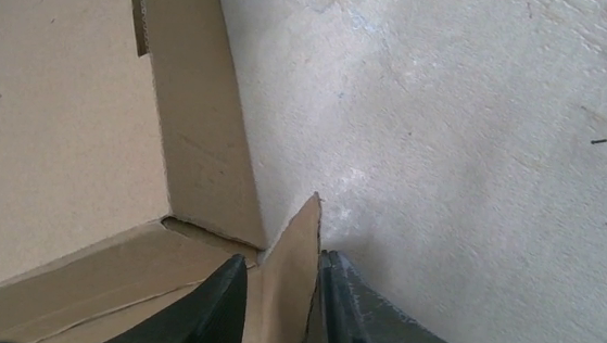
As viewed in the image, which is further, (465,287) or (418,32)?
(418,32)

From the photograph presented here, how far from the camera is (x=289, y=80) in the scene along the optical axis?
212 mm

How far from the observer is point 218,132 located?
186 mm

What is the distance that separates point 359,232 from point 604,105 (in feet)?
0.314

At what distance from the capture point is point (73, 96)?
0.167 metres

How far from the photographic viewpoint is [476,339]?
0.149 meters

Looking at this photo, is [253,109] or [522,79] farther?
[253,109]

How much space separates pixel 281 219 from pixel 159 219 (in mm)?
64

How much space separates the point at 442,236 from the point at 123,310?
129 millimetres

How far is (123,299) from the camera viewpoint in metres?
0.182

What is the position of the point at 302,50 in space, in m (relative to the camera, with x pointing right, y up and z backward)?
(0.000, 0.055, -0.215)

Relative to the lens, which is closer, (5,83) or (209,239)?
(209,239)

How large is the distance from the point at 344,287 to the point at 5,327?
146mm

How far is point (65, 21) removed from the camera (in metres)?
0.183

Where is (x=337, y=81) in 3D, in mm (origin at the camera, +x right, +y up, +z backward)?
(15, 38, -202)

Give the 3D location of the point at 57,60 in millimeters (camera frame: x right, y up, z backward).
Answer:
(-93, 42, -177)

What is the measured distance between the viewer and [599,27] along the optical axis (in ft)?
0.547

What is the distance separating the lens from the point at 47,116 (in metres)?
0.168

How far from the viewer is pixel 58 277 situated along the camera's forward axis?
0.500ft

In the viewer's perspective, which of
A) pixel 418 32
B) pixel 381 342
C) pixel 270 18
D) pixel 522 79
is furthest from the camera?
pixel 270 18

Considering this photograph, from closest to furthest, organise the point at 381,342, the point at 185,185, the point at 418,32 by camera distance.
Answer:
the point at 381,342 < the point at 185,185 < the point at 418,32

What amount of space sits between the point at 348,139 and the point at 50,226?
0.365 feet

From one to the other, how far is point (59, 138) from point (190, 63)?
2.21 inches
